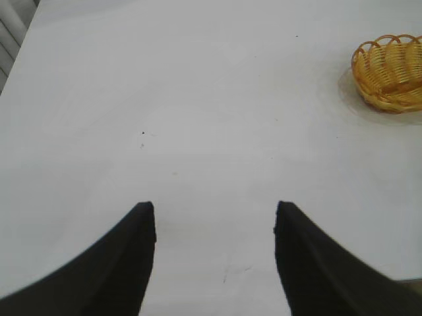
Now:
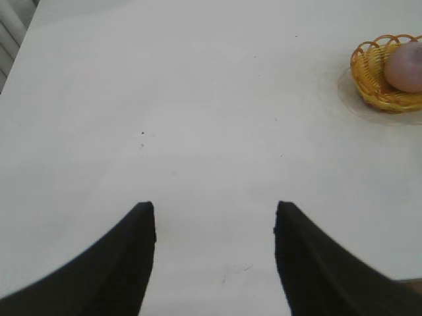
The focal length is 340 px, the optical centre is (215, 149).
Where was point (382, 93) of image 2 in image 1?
[383, 93]
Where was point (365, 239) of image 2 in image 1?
[366, 239]
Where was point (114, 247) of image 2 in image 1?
on the gripper
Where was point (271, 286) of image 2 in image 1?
[272, 286]
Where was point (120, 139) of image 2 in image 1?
[121, 138]
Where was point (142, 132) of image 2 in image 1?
[143, 132]
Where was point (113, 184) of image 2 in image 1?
[113, 184]
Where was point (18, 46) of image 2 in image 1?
[18, 46]
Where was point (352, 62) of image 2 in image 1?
[353, 62]
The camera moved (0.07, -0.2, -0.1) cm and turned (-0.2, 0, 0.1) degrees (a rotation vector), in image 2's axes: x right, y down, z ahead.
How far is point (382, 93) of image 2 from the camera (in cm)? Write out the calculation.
In image 1: (383, 93)
Lens distortion: small
With the camera's turn undone = (383, 93) rotated by (0.2, 0, -0.1) degrees = (383, 91)
Disparity in y = 91 − 93 = -2 px, too small to triangulate
Depth by eye ≈ 44.5 cm
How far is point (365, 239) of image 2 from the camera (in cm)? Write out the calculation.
In image 1: (366, 239)
Lens distortion: small
With the camera's turn undone = (366, 239) rotated by (0.2, 0, -0.1) degrees = (366, 237)
Disparity in y = 237 − 239 = -2 px, too small to triangulate
Depth by eye ≈ 34.5 cm
